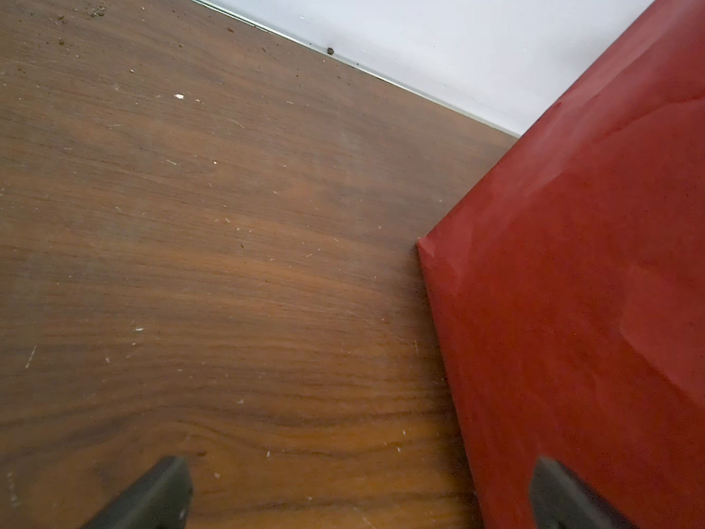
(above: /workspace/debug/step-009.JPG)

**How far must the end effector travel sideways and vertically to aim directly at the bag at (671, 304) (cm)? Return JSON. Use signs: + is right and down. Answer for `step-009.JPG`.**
{"right_cm": 11.1, "down_cm": -1.6}

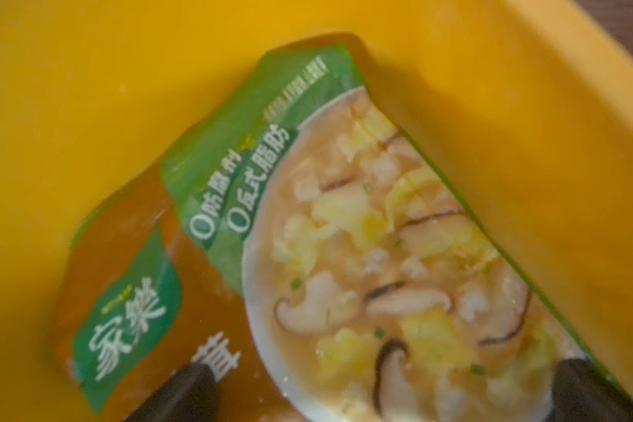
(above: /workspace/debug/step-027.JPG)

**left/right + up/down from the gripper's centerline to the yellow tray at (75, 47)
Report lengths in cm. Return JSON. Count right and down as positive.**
{"right_cm": -6.9, "down_cm": -7.5}

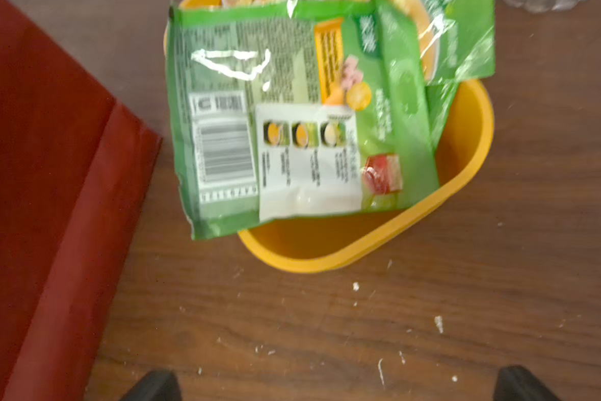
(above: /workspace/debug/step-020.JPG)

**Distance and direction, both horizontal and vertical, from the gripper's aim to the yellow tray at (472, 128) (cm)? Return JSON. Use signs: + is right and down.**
{"right_cm": 9.5, "down_cm": -1.9}

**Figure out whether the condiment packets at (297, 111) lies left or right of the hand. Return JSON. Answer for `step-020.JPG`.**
{"result": "left"}

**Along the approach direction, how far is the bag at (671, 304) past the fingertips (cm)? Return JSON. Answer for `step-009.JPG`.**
{"result_cm": 4.1}

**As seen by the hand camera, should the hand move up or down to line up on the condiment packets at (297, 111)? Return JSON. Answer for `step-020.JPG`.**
{"result": "up"}

